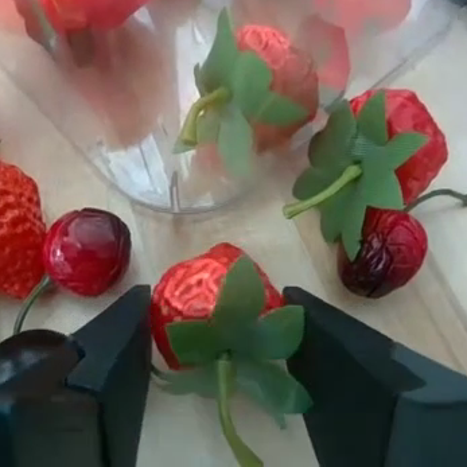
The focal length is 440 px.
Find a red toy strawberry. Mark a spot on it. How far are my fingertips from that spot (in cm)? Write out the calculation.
Where the fingertips would meet: at (216, 305), depth ≈ 11.0 cm
Red toy strawberry: at (228, 330), depth ≈ 9.0 cm
Forward = object depth - fingertip depth = 9.0 - 11.0 = -2.0 cm
Right of the fingertips ≈ 0.1 cm
Down from the fingertips ≈ 0.2 cm
Straight-line distance = √(forward² + right² + down²) = √((-2.0)² + 0.1² + 0.2²) = 2.0 cm
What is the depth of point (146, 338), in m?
0.09
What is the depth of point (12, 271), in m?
0.11
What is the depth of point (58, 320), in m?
0.12
